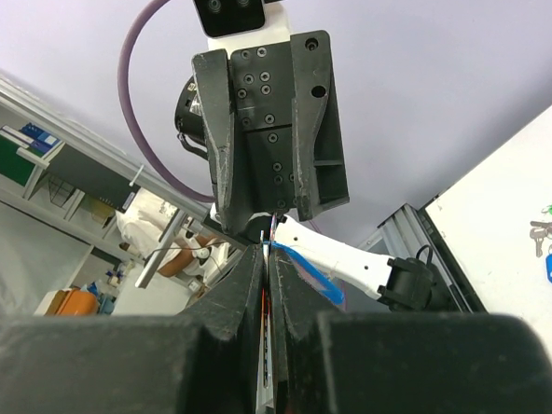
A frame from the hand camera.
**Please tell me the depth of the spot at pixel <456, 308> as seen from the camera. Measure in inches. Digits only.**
24.5

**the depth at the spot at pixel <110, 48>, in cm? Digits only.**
65.2

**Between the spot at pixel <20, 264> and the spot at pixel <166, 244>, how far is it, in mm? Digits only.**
2217

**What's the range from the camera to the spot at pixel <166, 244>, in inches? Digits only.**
39.5

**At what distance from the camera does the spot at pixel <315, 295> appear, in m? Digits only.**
0.092

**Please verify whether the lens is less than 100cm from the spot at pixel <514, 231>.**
yep

